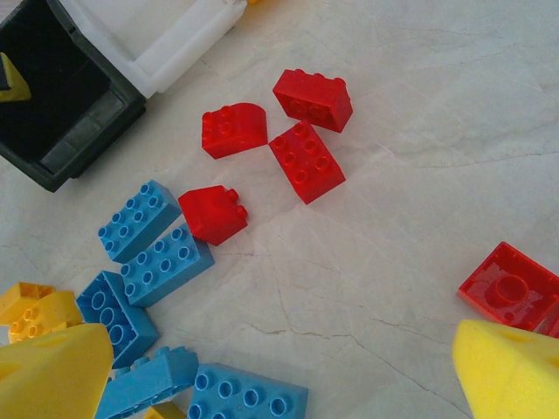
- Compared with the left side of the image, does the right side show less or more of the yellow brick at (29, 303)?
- Less
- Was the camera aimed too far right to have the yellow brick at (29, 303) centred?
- Yes
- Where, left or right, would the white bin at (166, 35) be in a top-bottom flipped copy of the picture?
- Left
